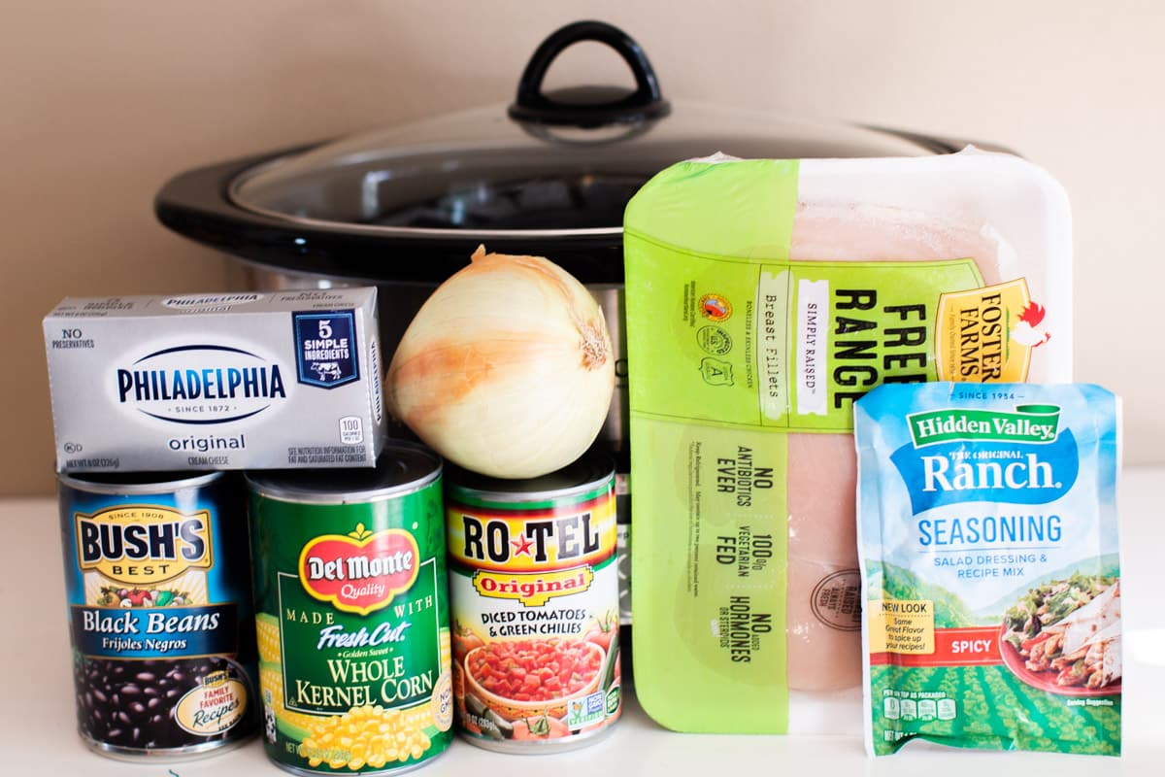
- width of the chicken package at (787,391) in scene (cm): 17.6
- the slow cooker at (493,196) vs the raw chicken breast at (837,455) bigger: slow cooker
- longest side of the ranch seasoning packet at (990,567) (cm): 14.4
